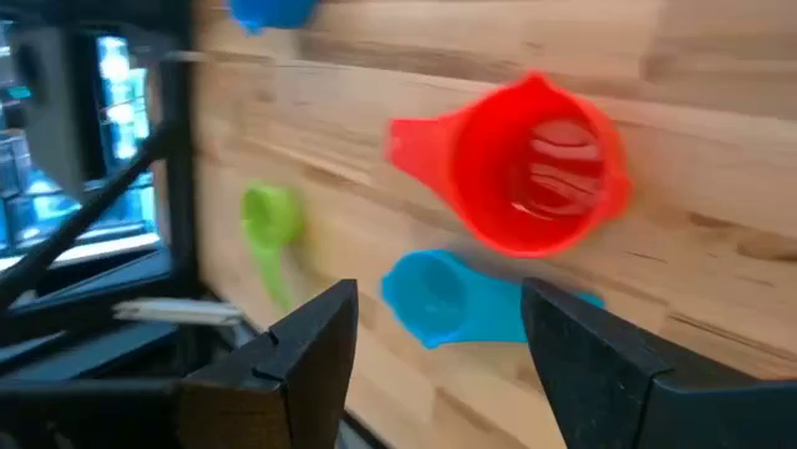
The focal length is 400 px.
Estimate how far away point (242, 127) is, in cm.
44.1
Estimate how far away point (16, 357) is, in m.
2.093
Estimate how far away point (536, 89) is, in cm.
18.2
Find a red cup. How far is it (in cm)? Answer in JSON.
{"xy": [518, 160], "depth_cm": 23.2}
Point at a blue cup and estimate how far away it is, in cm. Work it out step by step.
Position in the image: (455, 306)
Edge pixels: (450, 253), (456, 342)
Size in pixels = sqrt((456 - 450)**2 + (342 - 253)**2) = 89 px
Physical size ~ 5.6 cm
Distance = focal length * physical size / size in pixels = 400 * 5.6 / 89 = 25.2 cm
